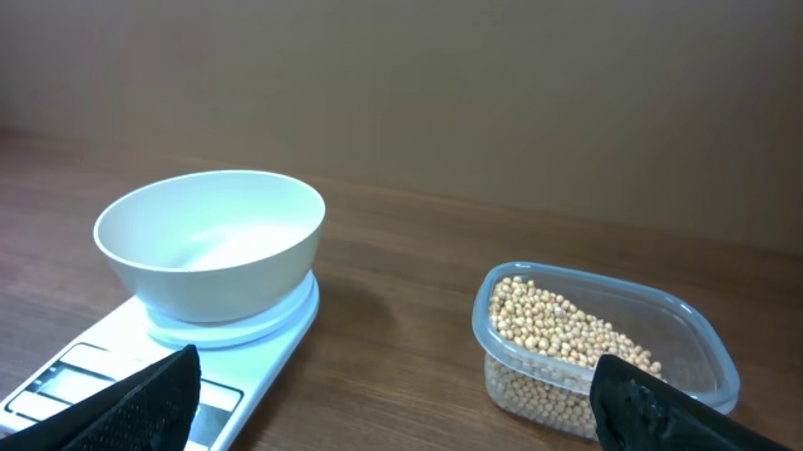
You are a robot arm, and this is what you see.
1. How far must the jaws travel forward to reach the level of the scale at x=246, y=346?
0.165 metres
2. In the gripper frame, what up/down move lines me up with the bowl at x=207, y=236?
0.099 metres down
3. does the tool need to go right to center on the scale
no
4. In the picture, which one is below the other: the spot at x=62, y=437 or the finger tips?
the spot at x=62, y=437
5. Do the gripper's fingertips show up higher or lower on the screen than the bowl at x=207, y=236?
lower
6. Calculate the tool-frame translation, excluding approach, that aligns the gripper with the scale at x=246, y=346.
0.114 metres to the left and 0.138 metres down
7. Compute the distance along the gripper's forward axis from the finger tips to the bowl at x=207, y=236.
0.274 metres
